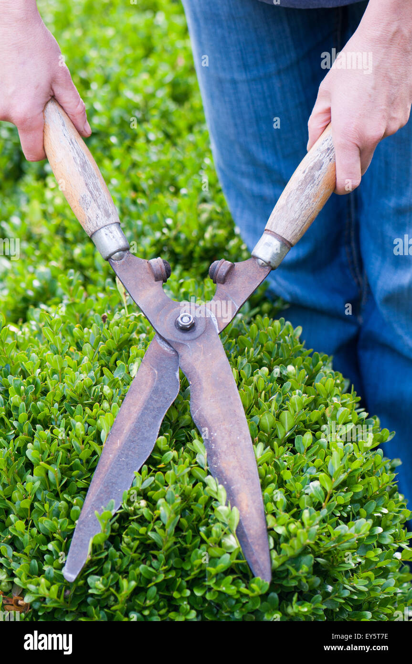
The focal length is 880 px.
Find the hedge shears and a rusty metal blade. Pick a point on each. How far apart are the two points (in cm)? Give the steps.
Hedge shears: pixel (183, 338), depth ≈ 80.9 cm
Rusty metal blade: pixel (226, 439), depth ≈ 76.7 cm
Difference across the image ≈ 9.7 cm
Depth difference = 80.9 - 76.7 = 4.2 cm
Distance = √(difference across the image² + depth difference²) = √(9.7² + 4.2²) = 10.6 cm
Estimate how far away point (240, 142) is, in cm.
104.4
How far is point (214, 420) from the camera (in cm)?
77.6
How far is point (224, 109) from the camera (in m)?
1.035
